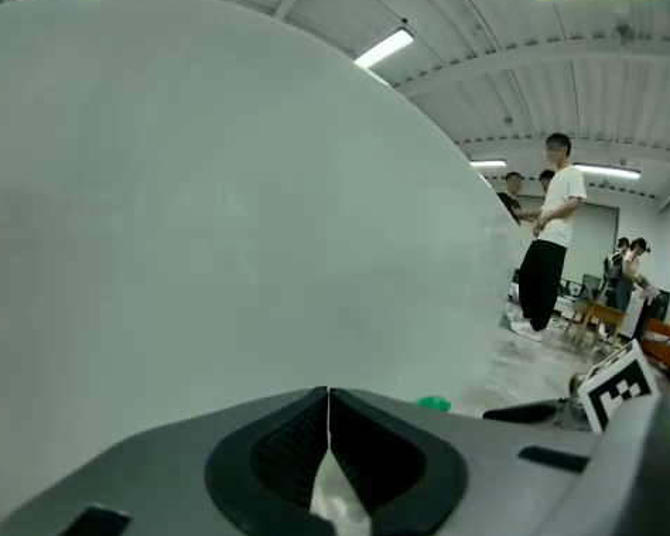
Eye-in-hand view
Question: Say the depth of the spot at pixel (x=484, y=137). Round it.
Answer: From where the picture was taken, the spot at pixel (x=484, y=137) is about 129 in away.

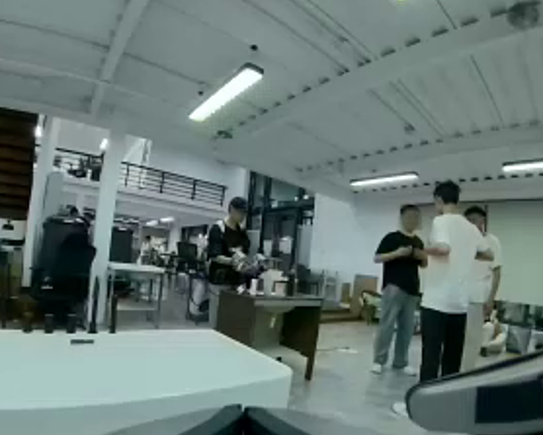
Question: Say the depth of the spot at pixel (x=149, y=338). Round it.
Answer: From where the picture was taken, the spot at pixel (x=149, y=338) is about 51 in away.

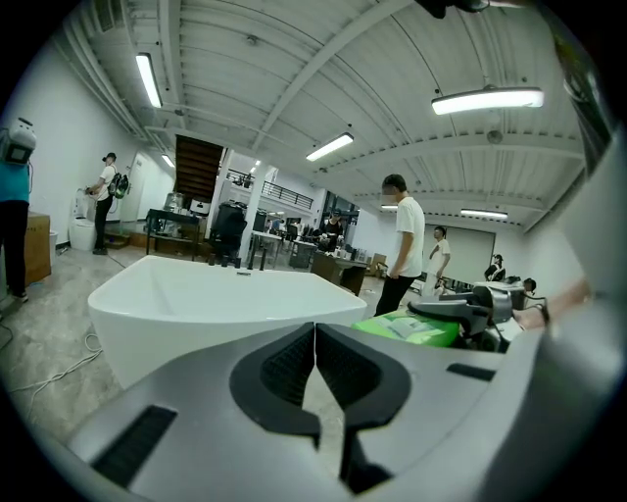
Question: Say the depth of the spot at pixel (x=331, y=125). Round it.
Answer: From where the picture was taken, the spot at pixel (x=331, y=125) is about 83 in away.

